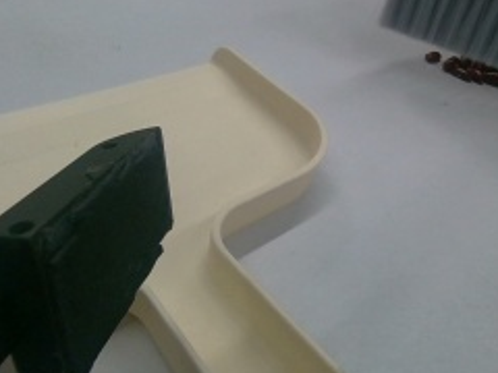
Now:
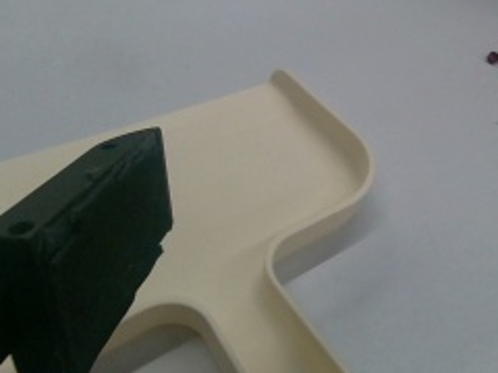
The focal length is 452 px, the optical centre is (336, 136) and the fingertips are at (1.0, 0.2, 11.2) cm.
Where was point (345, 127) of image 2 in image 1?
[293, 99]
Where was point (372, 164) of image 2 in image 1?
[324, 136]
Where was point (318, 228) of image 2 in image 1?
[270, 198]
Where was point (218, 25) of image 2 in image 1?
[153, 8]
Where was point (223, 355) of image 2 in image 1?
[169, 338]
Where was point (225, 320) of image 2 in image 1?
[172, 301]
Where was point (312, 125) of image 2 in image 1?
[257, 101]
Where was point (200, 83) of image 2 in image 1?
[135, 62]
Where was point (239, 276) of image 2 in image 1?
[184, 254]
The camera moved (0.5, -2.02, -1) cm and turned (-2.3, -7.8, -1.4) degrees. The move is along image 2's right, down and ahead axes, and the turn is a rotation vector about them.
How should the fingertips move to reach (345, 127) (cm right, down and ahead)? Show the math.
Same point in image 1: (293, 99)
Lens distortion: small
Corrected for the turn = (293, 99) rotated by (2.3, 7.8, 1.4) degrees = (356, 81)
Parallax in y = 81 - 127 = -46 px
Pixels from centre = 81 - 136 = -55 px
Depth = (focal length * move down - pixels from centre * move ahead) / parallax = (452 * (-2.02) - (-55) * (-1)) / (-46) = (-913.04 - 55) / (-46) = -968.04 / (-46) = 21.0 cm
Right of the camera = (x - centre x) * depth / focal length = (345 - 336) * 21.0 / 452 = 0.4 cm
Down from the camera = (y - centre y) * depth / focal length = (127 - 136) * 21.0 / 452 = -0.4 cm
From the fingertips = (right, down, depth) - fingertips = (0.4, -0.4, 21.0) - (1.0, 0.2, 11.2) = (-0.6, -0.6, 9.8) cm
Would the fingertips close on that exact spot? no
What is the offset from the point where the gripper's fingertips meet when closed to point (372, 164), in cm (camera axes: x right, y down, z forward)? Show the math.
Same point in image 1: (324, 136)
Lens distortion: small
Corrected for the turn = (324, 136) rotated by (2.3, 7.8, 1.4) degrees = (386, 118)
Parallax in y = 118 - 164 = -46 px
Pixels from centre = 118 - 136 = -18 px
Depth = (focal length * move down - pixels from centre * move ahead) / parallax = (452 * (-2.02) - (-18) * (-1)) / (-46) = (-913.04 - 18) / (-46) = -931.04 / (-46) = 20.2 cm
Right of the camera = (x - centre x) * depth / focal length = (372 - 336) * 20.2 / 452 = 1.6 cm
Down from the camera = (y - centre y) * depth / focal length = (164 - 136) * 20.2 / 452 = 1.3 cm
From the fingertips = (right, down, depth) - fingertips = (1.6, 1.3, 20.2) - (1.0, 0.2, 11.2) = (0.6, 1.1, 9.0) cm
Would the fingertips close on that exact spot? no
